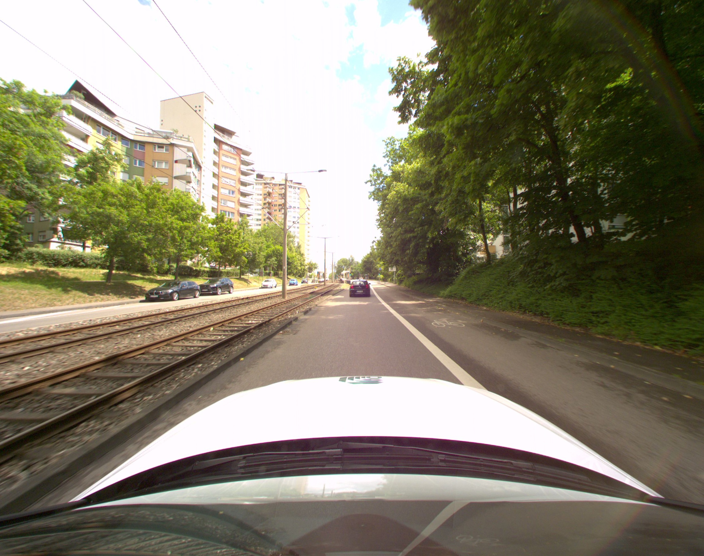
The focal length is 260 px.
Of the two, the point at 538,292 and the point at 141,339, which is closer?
the point at 141,339

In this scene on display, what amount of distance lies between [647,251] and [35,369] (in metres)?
13.9

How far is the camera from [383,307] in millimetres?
13624

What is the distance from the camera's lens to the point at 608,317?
249 inches

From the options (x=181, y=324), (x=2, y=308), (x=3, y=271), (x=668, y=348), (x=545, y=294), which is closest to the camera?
(x=668, y=348)

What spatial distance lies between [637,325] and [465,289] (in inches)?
361

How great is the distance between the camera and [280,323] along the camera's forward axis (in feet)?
28.7

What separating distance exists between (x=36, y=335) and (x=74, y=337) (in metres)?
0.70

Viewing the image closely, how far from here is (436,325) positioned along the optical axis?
8.42 metres

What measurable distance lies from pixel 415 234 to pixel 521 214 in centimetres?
1061

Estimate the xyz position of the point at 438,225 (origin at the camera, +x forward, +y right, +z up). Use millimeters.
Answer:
(18814, 5805, 3568)

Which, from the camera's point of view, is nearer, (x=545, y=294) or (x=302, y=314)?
(x=545, y=294)

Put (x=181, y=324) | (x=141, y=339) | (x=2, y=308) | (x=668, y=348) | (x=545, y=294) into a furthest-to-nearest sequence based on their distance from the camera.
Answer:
(x=2, y=308) → (x=181, y=324) → (x=545, y=294) → (x=141, y=339) → (x=668, y=348)

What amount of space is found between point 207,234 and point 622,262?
105 ft

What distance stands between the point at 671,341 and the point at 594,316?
6.12 ft

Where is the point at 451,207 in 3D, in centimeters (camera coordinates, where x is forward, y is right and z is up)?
(891, 321, 230)

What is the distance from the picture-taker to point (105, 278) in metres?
24.4

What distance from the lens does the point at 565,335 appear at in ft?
20.3

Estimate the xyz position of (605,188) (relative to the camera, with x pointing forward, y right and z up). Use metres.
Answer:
(6.97, 6.58, 2.31)

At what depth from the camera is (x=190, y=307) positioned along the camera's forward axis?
13.9 meters

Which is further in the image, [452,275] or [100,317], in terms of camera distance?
[452,275]

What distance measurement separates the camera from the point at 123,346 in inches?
245

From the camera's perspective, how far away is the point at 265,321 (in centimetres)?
1006
